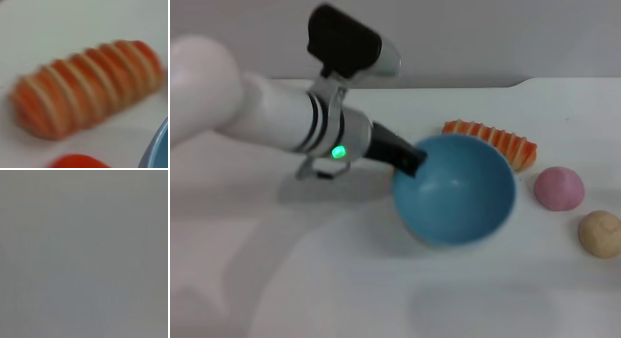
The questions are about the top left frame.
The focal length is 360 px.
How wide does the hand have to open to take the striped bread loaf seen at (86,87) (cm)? 6 cm
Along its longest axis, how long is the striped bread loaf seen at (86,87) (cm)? 14 cm
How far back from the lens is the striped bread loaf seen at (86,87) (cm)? 30 cm
